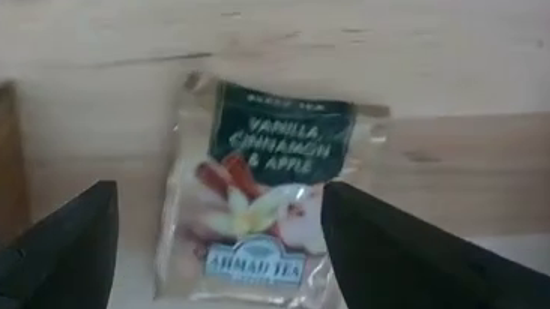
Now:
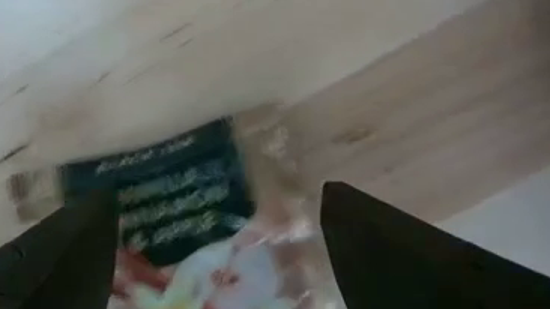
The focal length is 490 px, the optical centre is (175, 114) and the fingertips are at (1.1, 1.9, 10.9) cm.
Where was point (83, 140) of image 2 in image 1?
[251, 71]
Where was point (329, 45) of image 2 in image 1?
[440, 91]
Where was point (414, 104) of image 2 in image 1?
[466, 155]
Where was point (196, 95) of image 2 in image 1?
[346, 78]
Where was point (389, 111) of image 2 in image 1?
[450, 153]
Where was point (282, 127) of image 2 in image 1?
[384, 129]
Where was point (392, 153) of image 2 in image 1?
[436, 181]
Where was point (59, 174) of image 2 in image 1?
[219, 88]
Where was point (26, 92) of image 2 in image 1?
[232, 17]
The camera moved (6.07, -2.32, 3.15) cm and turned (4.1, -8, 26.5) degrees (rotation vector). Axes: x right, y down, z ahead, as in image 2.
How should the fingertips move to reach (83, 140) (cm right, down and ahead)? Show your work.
Same point in image 1: (251, 71)
Lens distortion: small
With the camera's turn undone = (251, 71) rotated by (-4.1, 8, -26.5) degrees = (300, 58)
Parallax in x = 300 - 83 = 217 px
Pixels from centre = 300 - 175 = 125 px
Depth = (focal length * move right - pixels from centre * move ahead) / parallax = (490 * 6.07 - 125 * 3.15) / 217 = (2974.3 - 393.75) / 217 = 2580.55 / 217 = 11.9 cm
Right of the camera = (x - centre x) * depth / focal length = (83 - 175) * 11.9 / 490 = -2.2 cm
Down from the camera = (y - centre y) * depth / focal length = (140 - 114) * 11.9 / 490 = 0.6 cm
Offset = (right, down, depth) - fingertips = (-2.2, 0.6, 11.9) - (1.1, 1.9, 10.9) = (-3.3, -1.3, 1.0) cm
Between the fingers? maybe
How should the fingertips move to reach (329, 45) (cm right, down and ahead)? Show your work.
Same point in image 1: (440, 91)
Lens distortion: small
With the camera's turn undone = (440, 91) rotated by (-4.1, 8, -26.5) degrees = (496, -17)
Parallax in x = 496 - 329 = 167 px
Pixels from centre = 496 - 175 = 321 px
Depth = (focal length * move right - pixels from centre * move ahead) / parallax = (490 * 6.07 - 321 * 3.15) / 167 = (2974.3 - 1011.15) / 167 = 1963.15 / 167 = 11.8 cm
Right of the camera = (x - centre x) * depth / focal length = (329 - 175) * 11.8 / 490 = 3.7 cm
Down from the camera = (y - centre y) * depth / focal length = (45 - 114) * 11.8 / 490 = -1.7 cm
Offset = (right, down, depth) - fingertips = (3.7, -1.7, 11.8) - (1.1, 1.9, 10.9) = (2.6, -3.6, 0.9) cm
Between the fingers? no
